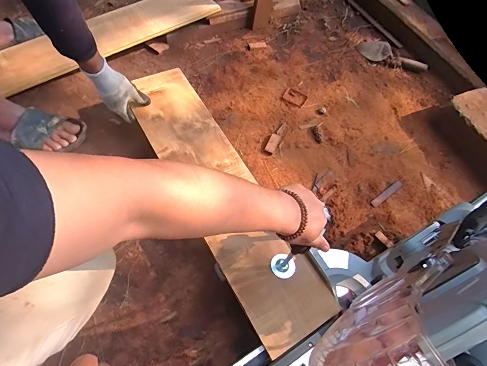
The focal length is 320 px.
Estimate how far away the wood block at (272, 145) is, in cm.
90.9
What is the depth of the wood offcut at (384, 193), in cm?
87.9
